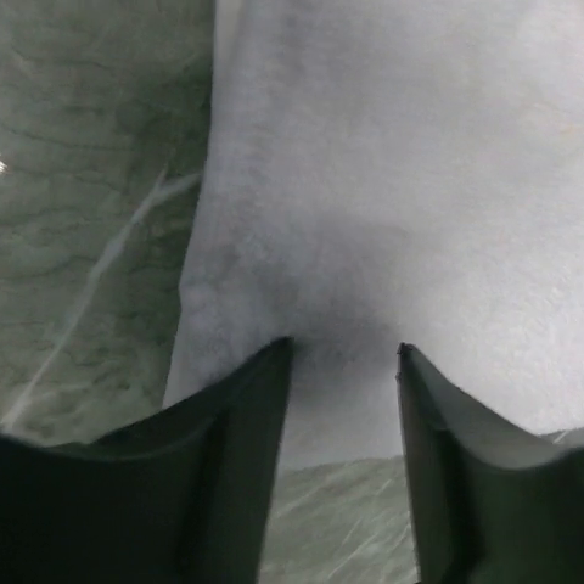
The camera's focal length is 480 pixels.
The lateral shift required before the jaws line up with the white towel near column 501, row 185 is 52 mm right.
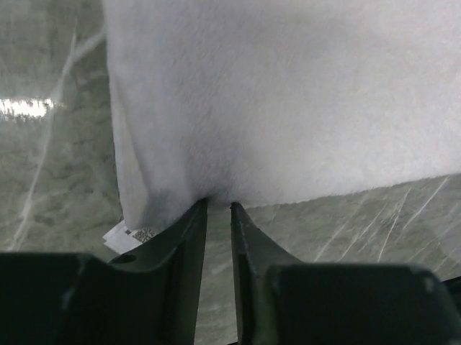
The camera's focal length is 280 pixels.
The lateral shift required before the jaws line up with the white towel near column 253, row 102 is 17 mm right.
